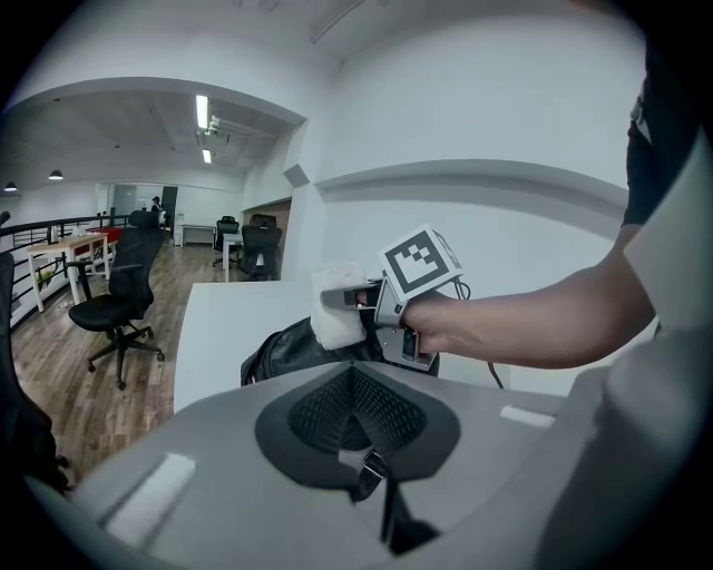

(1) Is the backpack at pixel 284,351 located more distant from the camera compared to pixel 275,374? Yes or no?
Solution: Yes
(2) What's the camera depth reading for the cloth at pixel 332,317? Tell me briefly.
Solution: Looks like 25.9 centimeters.
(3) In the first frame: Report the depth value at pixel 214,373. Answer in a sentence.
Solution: Its depth is about 25.0 centimeters.
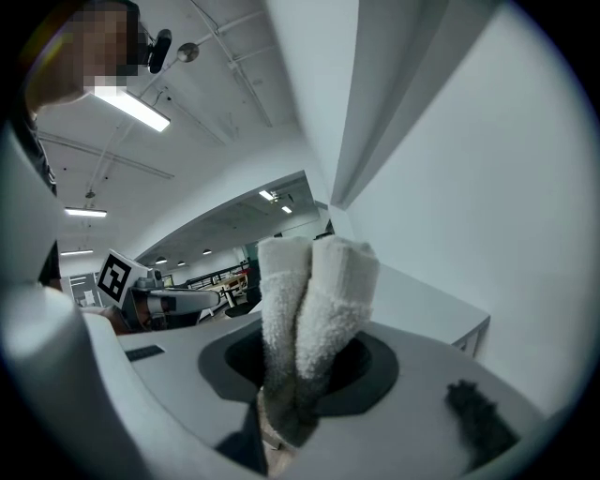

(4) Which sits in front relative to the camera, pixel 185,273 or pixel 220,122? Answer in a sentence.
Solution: Pixel 220,122 is the nearer one.
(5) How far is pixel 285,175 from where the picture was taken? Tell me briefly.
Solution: 202.2 centimeters.
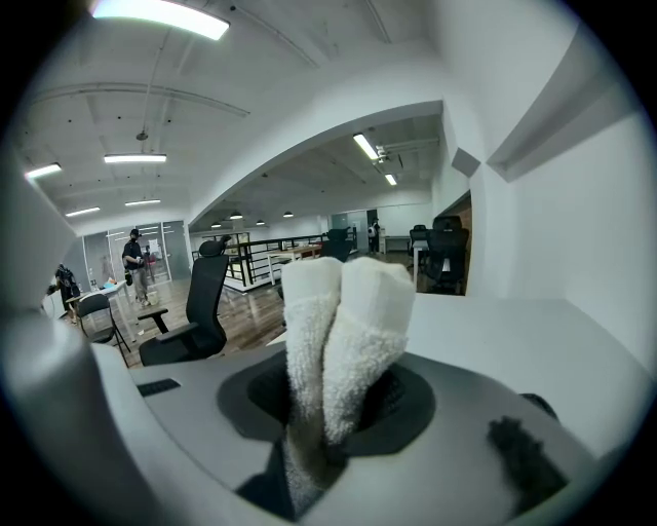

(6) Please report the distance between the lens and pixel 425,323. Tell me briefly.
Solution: Looks like 36.8 centimeters.
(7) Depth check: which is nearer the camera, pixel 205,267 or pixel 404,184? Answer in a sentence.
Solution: The nearer one is pixel 205,267.
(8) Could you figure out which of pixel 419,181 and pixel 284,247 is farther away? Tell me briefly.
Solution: Looks like pixel 419,181.
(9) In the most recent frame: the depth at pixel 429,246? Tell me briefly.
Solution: 171.8 centimeters from the camera.
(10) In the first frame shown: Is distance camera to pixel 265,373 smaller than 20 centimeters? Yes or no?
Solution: No
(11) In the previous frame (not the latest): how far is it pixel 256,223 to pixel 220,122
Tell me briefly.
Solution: 454.2 centimeters
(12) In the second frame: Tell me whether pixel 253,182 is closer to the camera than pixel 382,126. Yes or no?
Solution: No
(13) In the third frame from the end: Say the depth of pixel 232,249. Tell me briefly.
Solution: 247.4 centimeters or so.
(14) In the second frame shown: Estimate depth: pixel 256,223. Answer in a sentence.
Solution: Its depth is about 604.8 centimeters.
